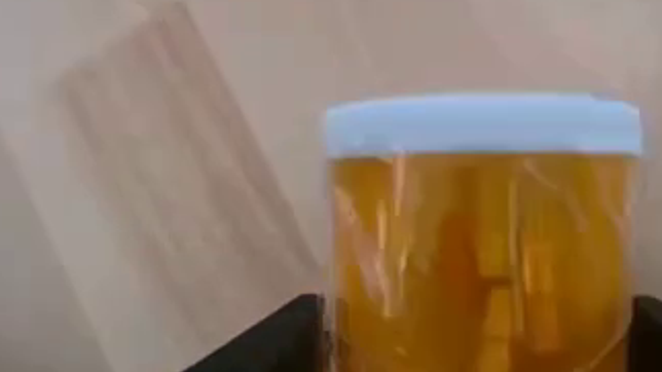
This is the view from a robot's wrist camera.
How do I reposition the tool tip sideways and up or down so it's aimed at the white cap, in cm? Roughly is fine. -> Left 0 cm; up 4 cm.
